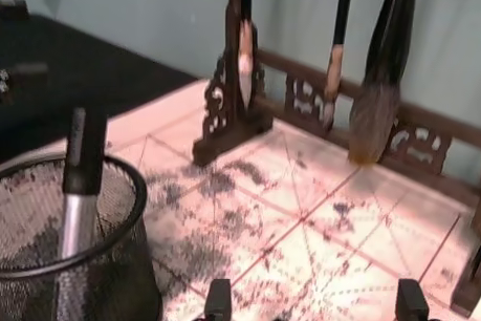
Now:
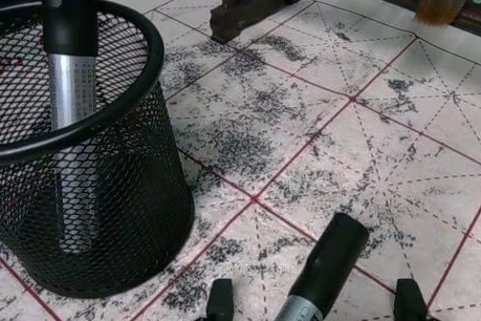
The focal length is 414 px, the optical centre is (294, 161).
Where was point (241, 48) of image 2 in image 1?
[216, 172]
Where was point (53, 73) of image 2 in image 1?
[65, 208]
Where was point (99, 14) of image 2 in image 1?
[104, 164]
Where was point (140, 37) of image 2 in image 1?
[132, 184]
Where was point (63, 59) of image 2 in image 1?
[74, 199]
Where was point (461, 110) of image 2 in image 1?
[390, 231]
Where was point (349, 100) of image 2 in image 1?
[299, 220]
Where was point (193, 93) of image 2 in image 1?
[172, 211]
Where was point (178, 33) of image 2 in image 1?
[166, 157]
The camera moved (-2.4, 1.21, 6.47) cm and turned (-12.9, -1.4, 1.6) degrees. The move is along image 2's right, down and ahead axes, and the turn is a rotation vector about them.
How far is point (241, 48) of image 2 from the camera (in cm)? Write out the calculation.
In image 1: (216, 172)
Lens distortion: small
With the camera's turn undone = (216, 172) rotated by (12.9, 1.4, -1.6) degrees = (224, 80)
Parallax in y = 80 - 48 = 32 px
Pixels from centre = 80 - 161 = -81 px
Depth = (focal length * move down - pixels from centre * move ahead) / parallax = (414 * 1.21 - (-81) * 6.47) / 32 = (500.94 - (-524.07)) / 32 = 1025.01 / 32 = 32.0 cm
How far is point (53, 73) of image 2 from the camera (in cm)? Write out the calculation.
In image 1: (65, 208)
Lens distortion: small
With the camera's turn undone = (65, 208) rotated by (12.9, 1.4, -1.6) degrees = (79, 121)
Parallax in y = 121 - 73 = 48 px
Pixels from centre = 121 - 161 = -40 px
Depth = (focal length * move down - pixels from centre * move ahead) / parallax = (414 * 1.21 - (-40) * 6.47) / 48 = (500.94 - (-258.8)) / 48 = 759.74 / 48 = 15.8 cm
